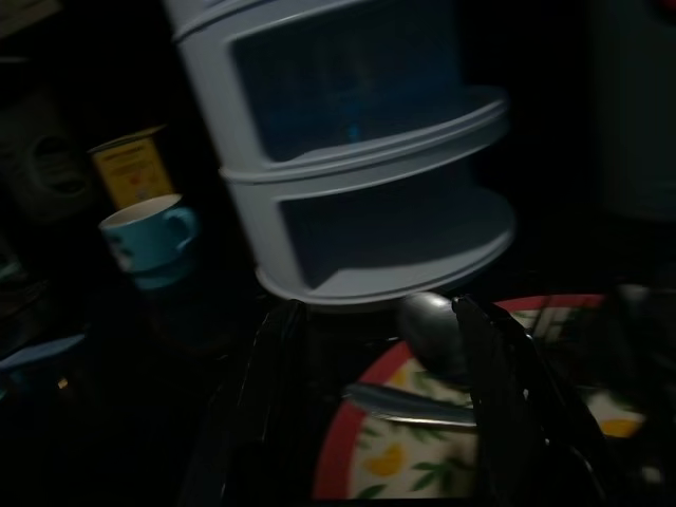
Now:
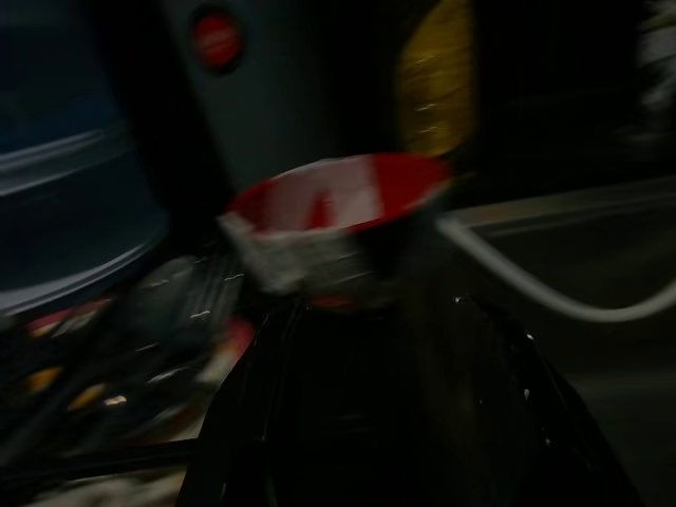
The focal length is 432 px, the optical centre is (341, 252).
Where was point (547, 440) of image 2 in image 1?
on the gripper
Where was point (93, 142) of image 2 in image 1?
[499, 111]
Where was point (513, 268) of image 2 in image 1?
out of view
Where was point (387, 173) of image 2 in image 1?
out of view
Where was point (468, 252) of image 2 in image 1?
out of view
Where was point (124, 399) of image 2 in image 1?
out of view
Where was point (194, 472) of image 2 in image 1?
on the gripper
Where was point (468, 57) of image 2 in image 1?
out of view
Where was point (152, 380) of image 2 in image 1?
out of view
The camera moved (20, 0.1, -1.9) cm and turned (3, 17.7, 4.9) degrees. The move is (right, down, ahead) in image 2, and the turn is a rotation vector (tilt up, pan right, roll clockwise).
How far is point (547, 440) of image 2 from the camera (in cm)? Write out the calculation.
Same point in image 1: it moves with the camera, so can't triangulate
Depth ≈ 6.5 cm
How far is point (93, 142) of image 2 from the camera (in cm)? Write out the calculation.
Same point in image 1: (499, 111)
Lens distortion: small
With the camera's turn undone = (499, 111) rotated by (-3, -17.7, -4.9) degrees = (347, 136)
Parallax in x = 347 - 93 = 254 px
Pixels from centre = 347 - 341 = 6 px
Depth = (focal length × move right - pixels from centre × move ahead) / parallax = (432 × 20 - 6 × (-1.9)) / 254 = (8640 - (-11.4)) / 254 = 8651.4 / 254 = 34.1 cm
